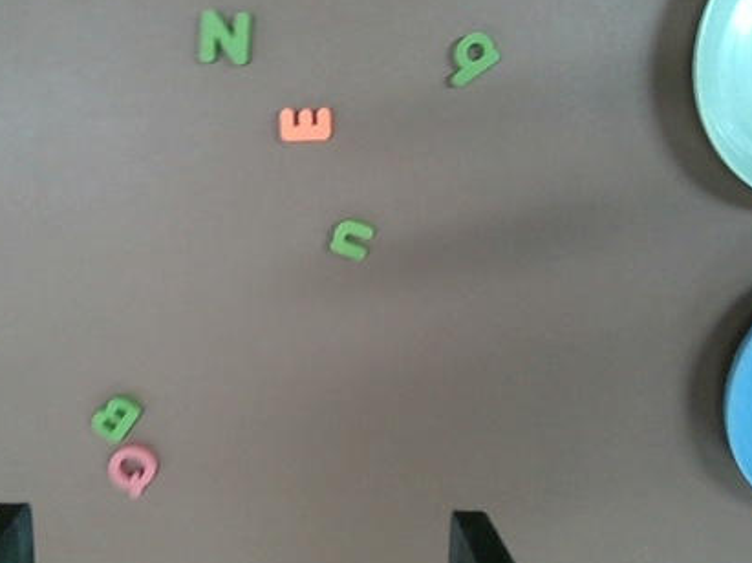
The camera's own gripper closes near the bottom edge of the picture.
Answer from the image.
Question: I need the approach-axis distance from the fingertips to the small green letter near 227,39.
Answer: 293 millimetres

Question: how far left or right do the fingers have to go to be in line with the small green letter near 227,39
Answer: left 27 millimetres

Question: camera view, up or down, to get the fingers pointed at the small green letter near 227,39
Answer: up

